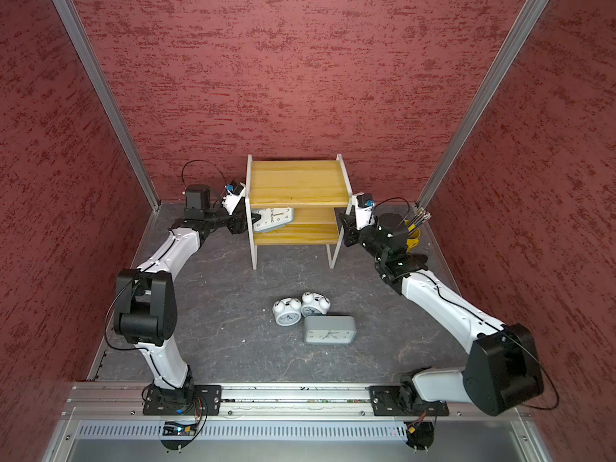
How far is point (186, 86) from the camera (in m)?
0.880
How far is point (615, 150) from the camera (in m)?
0.557
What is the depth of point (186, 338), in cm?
86.6
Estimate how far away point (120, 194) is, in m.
1.003
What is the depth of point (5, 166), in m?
0.577
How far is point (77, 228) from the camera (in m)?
0.784
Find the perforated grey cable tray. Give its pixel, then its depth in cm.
(392, 429), 72.0 cm
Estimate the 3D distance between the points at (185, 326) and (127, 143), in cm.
68.2
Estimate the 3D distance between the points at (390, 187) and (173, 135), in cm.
90.5
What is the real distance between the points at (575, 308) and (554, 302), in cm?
4.6
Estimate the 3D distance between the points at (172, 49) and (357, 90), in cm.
56.3
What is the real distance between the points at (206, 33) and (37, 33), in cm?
39.3
